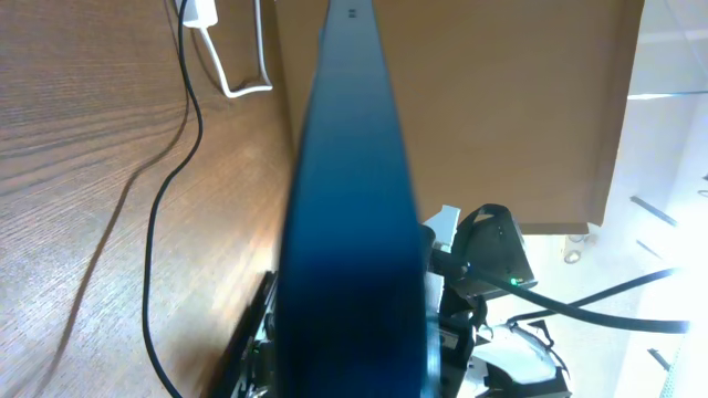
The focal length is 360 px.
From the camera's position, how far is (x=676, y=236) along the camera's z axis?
2.48m

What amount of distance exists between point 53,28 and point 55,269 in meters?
0.17

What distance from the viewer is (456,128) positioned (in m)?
0.86

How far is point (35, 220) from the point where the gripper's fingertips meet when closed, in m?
0.25

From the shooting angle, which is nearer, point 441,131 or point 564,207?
point 441,131

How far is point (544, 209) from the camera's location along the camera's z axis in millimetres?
929

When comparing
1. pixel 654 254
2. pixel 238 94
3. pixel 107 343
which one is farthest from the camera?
pixel 654 254

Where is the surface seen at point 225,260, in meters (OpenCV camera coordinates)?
(-0.183, 0.085, 0.506)

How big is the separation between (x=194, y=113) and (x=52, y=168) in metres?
0.21

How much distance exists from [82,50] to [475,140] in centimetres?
78.1

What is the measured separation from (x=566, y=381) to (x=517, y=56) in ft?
2.16

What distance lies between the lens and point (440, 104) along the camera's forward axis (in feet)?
2.77

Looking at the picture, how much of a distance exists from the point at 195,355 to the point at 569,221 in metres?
0.92

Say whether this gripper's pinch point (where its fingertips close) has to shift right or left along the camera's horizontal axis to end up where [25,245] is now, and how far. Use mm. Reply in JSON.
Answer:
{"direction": "left", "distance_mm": 206}

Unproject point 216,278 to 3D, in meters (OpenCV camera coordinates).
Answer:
(-0.184, 0.104, 0.477)

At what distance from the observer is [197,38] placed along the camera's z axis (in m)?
0.45

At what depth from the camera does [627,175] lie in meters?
2.46

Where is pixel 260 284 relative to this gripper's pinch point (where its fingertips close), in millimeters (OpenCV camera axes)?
(-168, 119, 549)

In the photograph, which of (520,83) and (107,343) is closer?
(107,343)

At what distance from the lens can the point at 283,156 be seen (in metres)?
0.83

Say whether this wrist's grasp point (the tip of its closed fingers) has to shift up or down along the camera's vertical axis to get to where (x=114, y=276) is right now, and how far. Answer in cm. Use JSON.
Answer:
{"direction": "down", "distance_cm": 3.1}

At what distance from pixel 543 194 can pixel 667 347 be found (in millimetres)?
2756

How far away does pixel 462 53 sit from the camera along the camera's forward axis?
0.80m

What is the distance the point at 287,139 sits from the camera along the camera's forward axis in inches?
34.16

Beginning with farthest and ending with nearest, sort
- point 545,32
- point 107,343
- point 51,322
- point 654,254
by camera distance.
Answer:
point 654,254
point 545,32
point 107,343
point 51,322

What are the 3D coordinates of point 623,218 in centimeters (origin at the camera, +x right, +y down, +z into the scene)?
(194.6, 13.4, 257.5)
